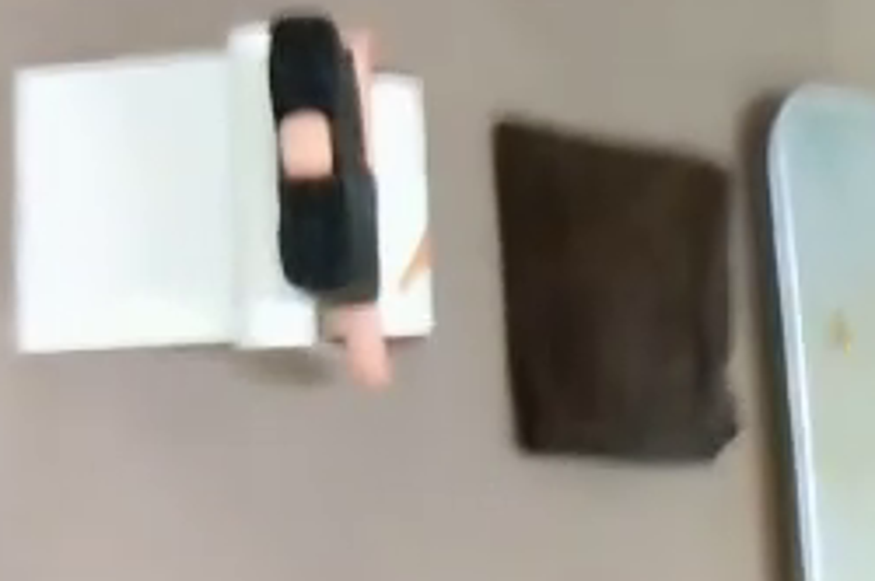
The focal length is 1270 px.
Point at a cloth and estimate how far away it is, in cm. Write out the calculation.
Location: (614, 232)
Edges: (610, 144), (622, 455)
Span in the image = √((622 − 610)² + (455 − 144)²) = 311 px
True span ≈ 14.6 cm
Depth = focal length × true span ÷ span in the image = 1270 × 14.6 ÷ 311 = 59.6 cm
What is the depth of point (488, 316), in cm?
54.0
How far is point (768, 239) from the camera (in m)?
0.674
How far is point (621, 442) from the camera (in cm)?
58.1
